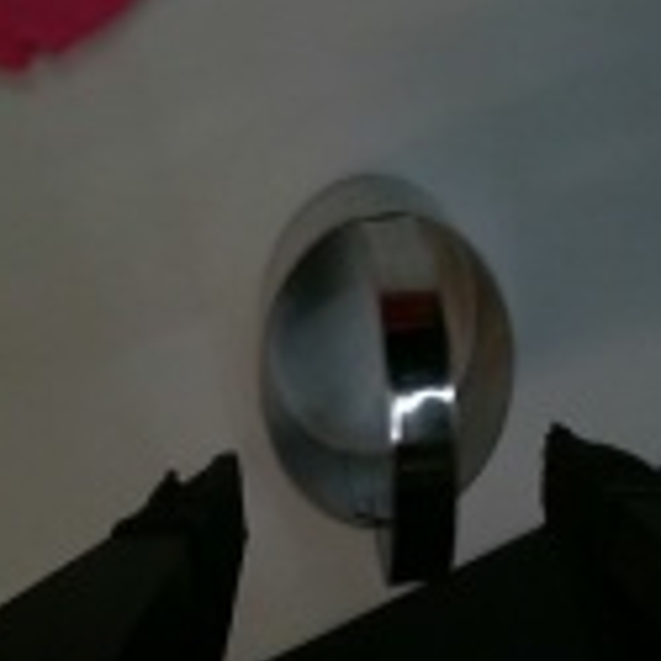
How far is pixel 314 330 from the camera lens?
21.6 centimetres

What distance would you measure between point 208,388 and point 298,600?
52mm

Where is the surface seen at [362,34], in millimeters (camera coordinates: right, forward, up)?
(8, 205, 54)

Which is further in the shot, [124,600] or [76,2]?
[76,2]

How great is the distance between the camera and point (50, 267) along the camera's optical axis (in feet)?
0.680

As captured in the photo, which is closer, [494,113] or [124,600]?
[124,600]

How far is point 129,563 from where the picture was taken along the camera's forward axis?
0.338ft

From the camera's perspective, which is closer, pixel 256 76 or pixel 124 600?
pixel 124 600

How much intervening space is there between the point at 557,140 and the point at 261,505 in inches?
4.16

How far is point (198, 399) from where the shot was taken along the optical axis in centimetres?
21.6

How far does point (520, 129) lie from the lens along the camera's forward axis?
0.212 meters

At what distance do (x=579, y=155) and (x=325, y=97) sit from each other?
6.7cm

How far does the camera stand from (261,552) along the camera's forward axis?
0.738ft

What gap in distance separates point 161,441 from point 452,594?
0.292 feet

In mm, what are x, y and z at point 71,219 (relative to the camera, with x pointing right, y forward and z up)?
(-64, 206, 20)

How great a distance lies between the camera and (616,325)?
0.224 m

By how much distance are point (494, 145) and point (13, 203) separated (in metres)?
0.120

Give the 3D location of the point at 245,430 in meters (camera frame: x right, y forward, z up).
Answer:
(-0.022, 0.219, -0.020)

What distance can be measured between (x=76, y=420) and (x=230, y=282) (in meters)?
0.048

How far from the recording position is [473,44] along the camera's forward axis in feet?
0.682

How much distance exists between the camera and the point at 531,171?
0.704 ft
